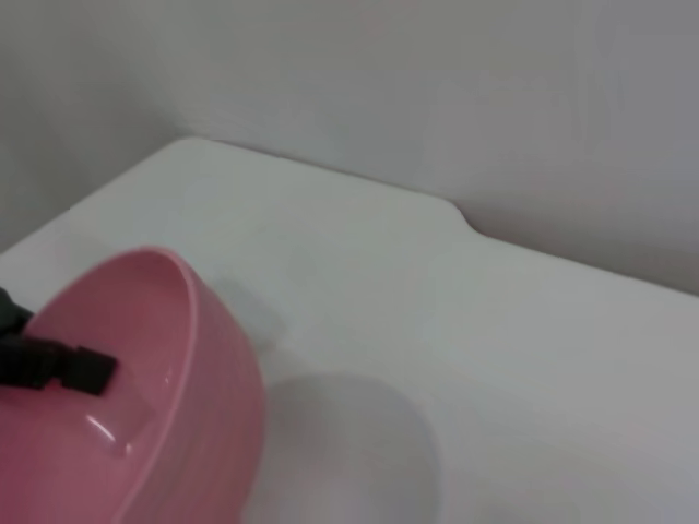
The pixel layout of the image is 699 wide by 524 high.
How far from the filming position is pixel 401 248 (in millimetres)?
444

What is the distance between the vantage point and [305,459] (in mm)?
333

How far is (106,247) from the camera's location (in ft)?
1.920

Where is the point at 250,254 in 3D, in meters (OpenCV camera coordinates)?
(-0.080, -0.007, 0.498)

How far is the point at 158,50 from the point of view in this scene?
62.5 cm

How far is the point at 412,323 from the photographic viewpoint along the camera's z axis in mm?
384

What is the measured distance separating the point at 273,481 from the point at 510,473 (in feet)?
0.380

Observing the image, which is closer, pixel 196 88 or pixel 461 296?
pixel 461 296

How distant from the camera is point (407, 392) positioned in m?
0.345

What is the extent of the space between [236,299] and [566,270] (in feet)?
0.721

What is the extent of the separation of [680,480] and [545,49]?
210 millimetres

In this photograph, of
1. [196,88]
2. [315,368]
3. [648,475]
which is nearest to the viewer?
[648,475]

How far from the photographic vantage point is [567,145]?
367 millimetres

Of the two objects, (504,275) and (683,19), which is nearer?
(683,19)

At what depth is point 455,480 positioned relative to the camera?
0.297 meters

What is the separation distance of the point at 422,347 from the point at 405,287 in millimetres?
54

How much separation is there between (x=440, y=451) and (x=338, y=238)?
0.204 meters

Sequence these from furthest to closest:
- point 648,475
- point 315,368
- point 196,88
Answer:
point 196,88, point 315,368, point 648,475

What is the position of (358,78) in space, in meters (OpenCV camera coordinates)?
(0.001, -0.126, 0.451)

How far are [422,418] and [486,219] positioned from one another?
0.176 m

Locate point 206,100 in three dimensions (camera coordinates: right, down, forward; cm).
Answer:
(-14.2, -15.4, 63.0)

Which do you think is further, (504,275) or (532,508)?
(504,275)

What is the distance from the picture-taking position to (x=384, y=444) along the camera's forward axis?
1.064 ft
